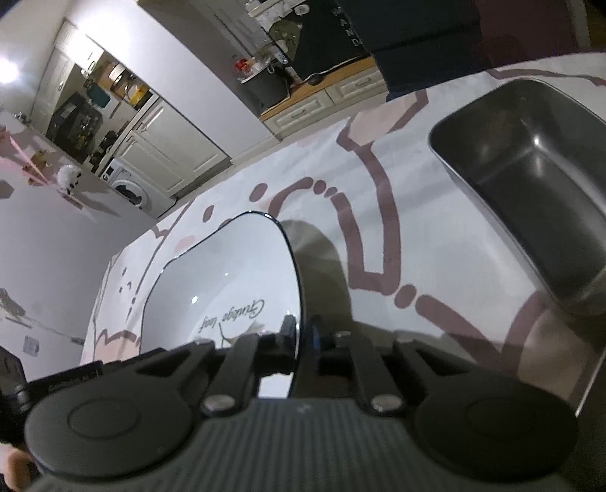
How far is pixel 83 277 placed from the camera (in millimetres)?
738

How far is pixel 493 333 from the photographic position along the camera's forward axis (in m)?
0.128

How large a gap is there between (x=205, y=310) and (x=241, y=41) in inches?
86.03

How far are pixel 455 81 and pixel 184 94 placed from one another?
6.305ft

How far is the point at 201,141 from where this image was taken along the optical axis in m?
2.003

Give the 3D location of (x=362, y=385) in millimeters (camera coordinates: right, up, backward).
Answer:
(15, -32, -65)

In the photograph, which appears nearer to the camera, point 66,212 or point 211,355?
point 211,355

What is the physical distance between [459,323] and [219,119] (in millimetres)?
2063

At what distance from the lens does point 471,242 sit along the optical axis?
159mm

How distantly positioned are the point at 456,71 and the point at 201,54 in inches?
60.35

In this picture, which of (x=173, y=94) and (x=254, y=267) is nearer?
(x=254, y=267)

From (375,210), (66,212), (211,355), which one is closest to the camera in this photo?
(211,355)

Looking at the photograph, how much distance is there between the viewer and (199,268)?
216 millimetres

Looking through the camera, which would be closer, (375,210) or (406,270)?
(406,270)

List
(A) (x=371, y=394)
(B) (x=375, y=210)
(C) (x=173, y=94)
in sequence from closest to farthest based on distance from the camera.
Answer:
(A) (x=371, y=394) → (B) (x=375, y=210) → (C) (x=173, y=94)

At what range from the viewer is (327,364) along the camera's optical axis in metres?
0.091

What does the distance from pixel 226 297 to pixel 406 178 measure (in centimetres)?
16.9

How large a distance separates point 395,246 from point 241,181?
247 millimetres

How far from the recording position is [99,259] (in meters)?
0.802

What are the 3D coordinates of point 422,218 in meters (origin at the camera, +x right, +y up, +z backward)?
(0.085, 0.028, -0.188)

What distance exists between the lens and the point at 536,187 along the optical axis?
14.2 cm

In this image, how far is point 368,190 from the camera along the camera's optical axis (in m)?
0.229

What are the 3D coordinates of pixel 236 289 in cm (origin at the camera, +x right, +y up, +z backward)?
(-4.8, -2.4, -20.0)
